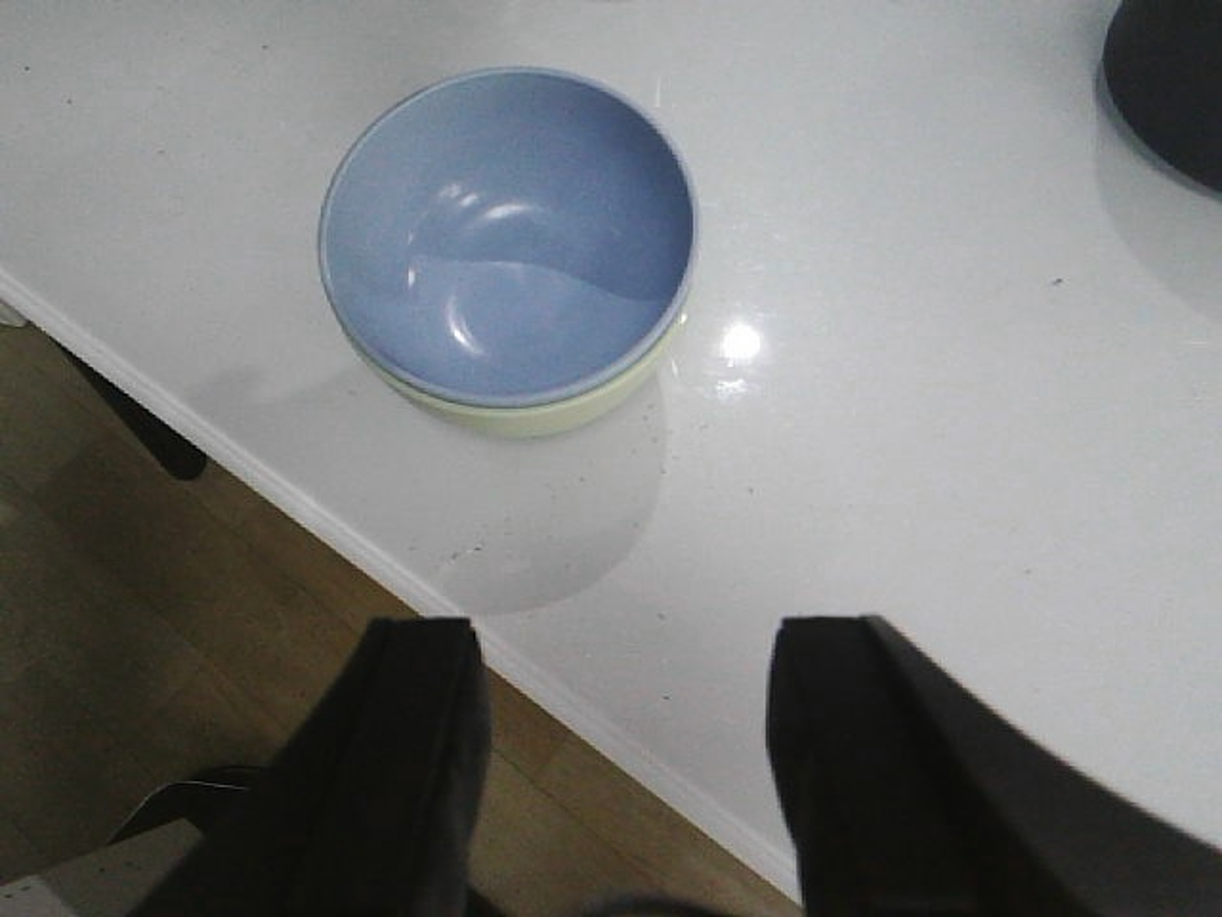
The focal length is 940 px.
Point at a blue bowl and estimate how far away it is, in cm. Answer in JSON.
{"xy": [506, 234], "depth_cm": 39.4}
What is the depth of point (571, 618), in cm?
34.6
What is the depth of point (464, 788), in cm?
9.7
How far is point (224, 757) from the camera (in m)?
1.07
